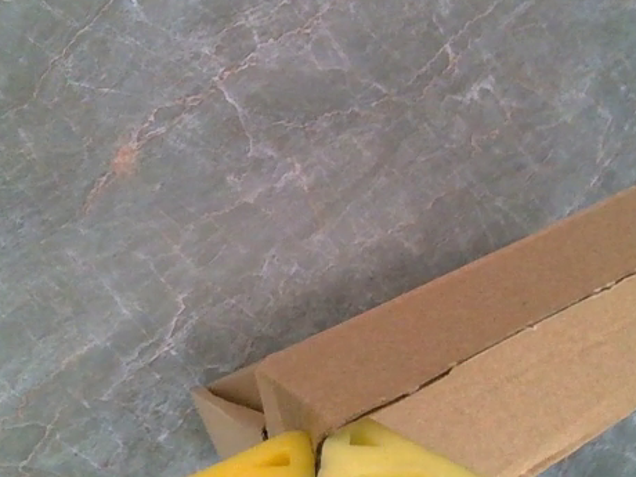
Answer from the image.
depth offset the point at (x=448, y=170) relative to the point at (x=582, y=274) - 0.19 m
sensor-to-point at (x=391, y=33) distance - 0.32 m
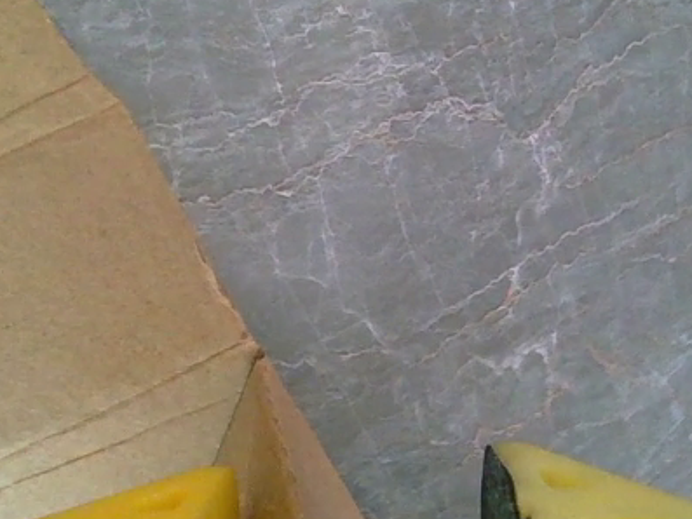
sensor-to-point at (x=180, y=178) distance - 0.17 m
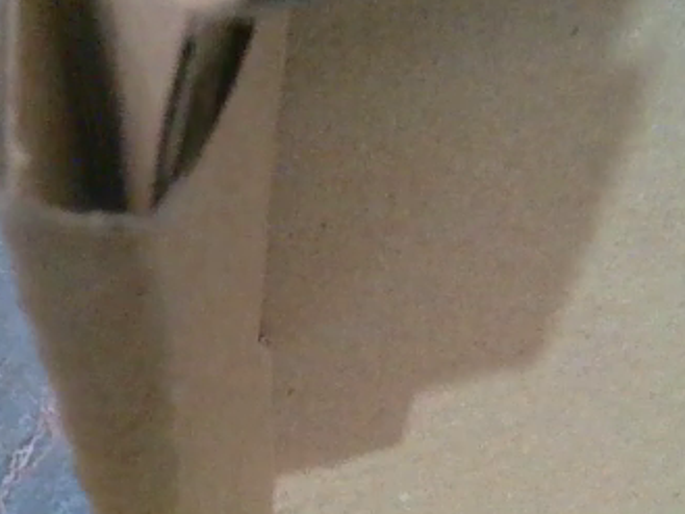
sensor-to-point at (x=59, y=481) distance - 0.16 m
